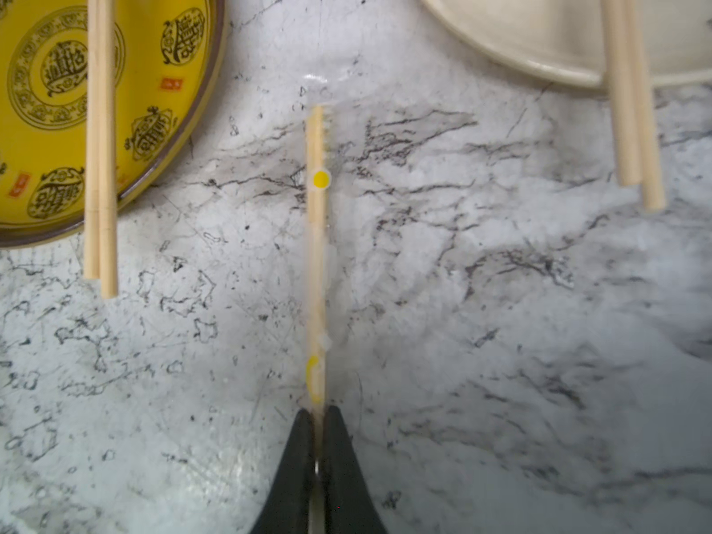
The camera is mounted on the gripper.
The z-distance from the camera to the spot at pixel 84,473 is 10 cm.
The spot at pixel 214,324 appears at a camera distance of 10 cm.
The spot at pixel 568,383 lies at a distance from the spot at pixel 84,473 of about 16 cm.
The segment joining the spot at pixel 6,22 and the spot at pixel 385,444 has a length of 23 cm.
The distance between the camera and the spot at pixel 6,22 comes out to 11 cm.
